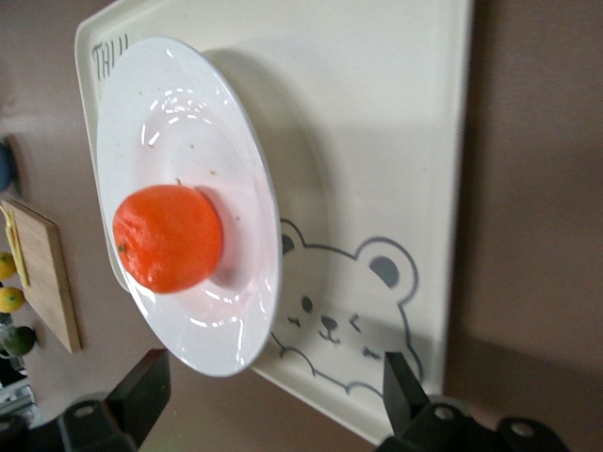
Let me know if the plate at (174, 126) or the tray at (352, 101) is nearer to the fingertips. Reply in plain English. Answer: It would be the tray.
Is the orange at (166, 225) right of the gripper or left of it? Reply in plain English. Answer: Left, that's it.
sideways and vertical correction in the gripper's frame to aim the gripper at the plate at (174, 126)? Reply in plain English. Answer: You'd move 7.8cm to the left and 11.9cm up.
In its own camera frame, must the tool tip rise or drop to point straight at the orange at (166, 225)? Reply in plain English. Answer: It's up.
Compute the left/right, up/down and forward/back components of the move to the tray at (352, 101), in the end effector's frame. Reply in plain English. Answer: It's 3.5cm to the right, 11.8cm up and 2.5cm forward in the gripper's frame.
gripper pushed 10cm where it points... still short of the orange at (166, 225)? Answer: No
